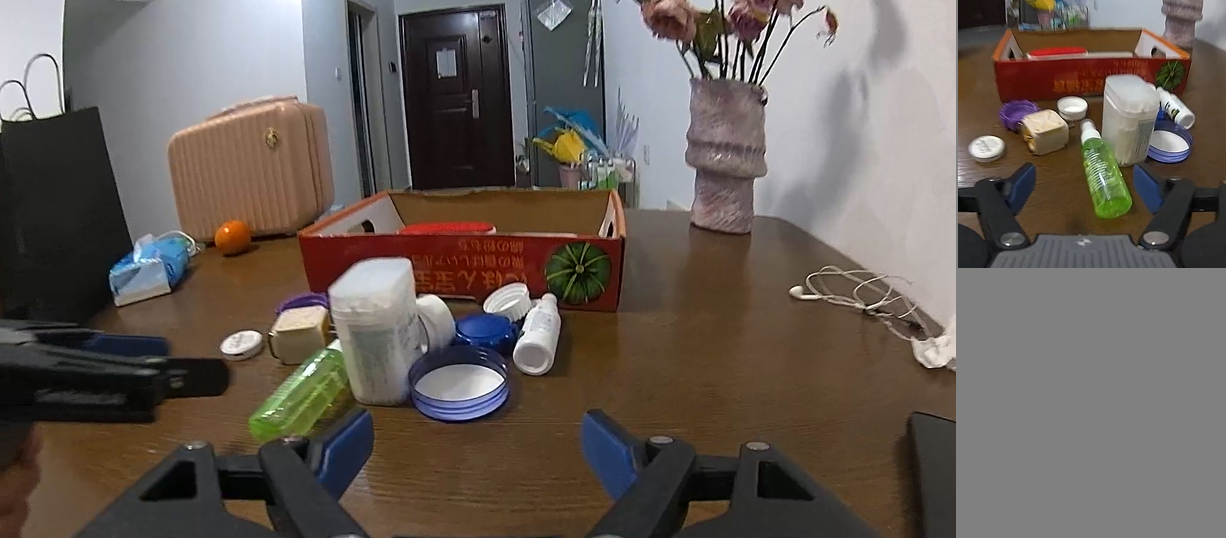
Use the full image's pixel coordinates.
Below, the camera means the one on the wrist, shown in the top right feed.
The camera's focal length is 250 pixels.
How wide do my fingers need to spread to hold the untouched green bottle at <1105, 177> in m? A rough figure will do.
0.03 m
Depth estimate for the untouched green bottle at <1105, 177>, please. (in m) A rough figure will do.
0.21 m
